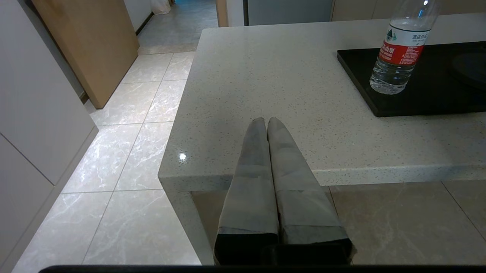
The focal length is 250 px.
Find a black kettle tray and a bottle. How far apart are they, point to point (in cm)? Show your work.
Black kettle tray: pixel (436, 95), depth ≈ 47.3 cm
Bottle: pixel (415, 13), depth ≈ 39.0 cm
Offset in the image plane ≈ 15.1 cm
Depth offset = 47.3 − 39.0 = 8.3 cm
Straight-line distance = √(offset in the image plane² + depth offset²) = √(15.1² + 8.3²) = 17.2 cm
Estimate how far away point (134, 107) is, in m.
2.037
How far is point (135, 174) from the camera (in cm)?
149.5
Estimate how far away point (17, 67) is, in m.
1.197
